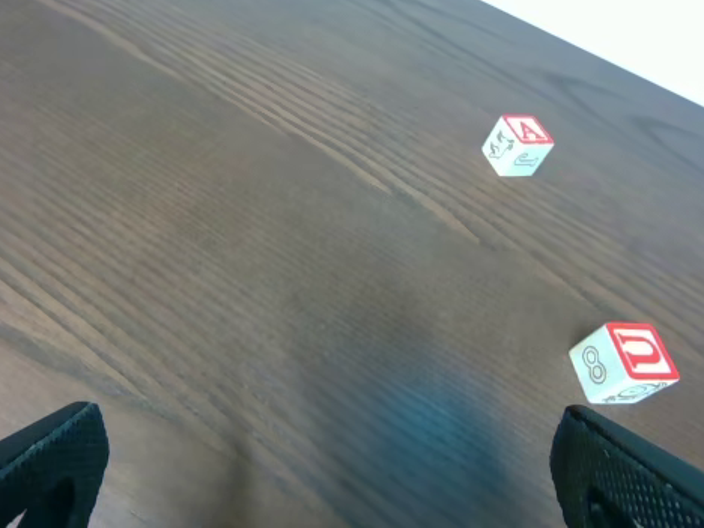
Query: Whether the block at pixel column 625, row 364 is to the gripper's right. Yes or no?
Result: yes
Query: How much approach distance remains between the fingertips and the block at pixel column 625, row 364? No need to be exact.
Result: about 11 cm
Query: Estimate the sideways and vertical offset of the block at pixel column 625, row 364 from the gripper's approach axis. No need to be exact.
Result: right 14 cm, down 7 cm
